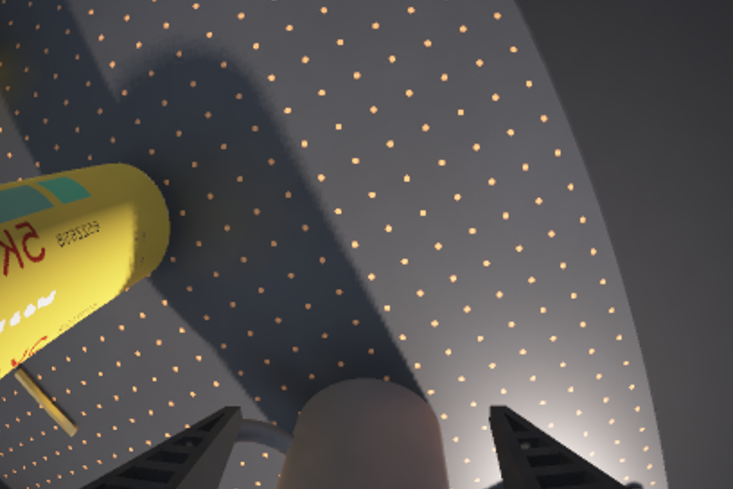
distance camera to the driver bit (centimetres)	21.1
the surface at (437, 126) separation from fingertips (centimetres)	11.6
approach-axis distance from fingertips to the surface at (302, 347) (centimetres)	9.1
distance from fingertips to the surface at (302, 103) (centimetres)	12.3
